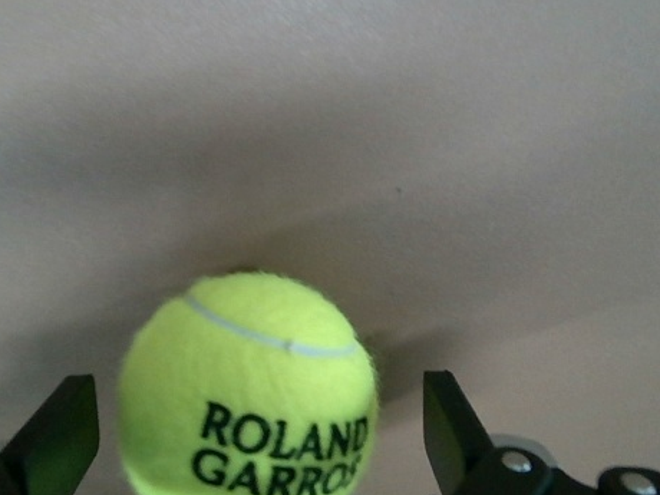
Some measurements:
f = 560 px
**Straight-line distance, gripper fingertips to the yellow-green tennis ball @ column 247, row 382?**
About 39 millimeters.

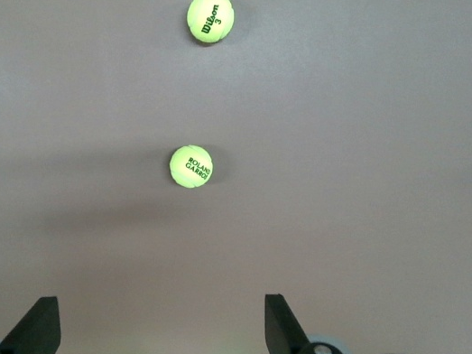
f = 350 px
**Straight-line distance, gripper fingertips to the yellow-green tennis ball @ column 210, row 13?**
About 433 millimeters.

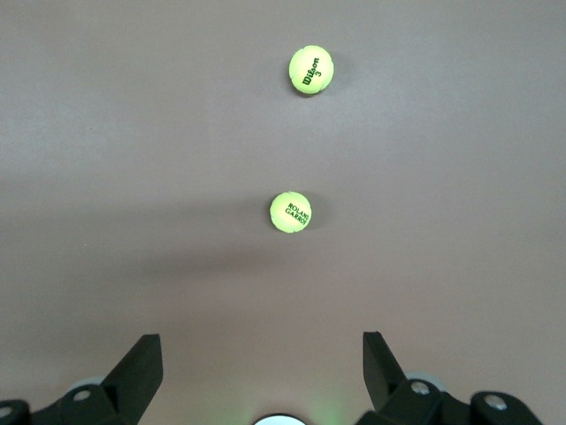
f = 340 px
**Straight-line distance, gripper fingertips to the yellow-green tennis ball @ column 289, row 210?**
About 394 millimeters.

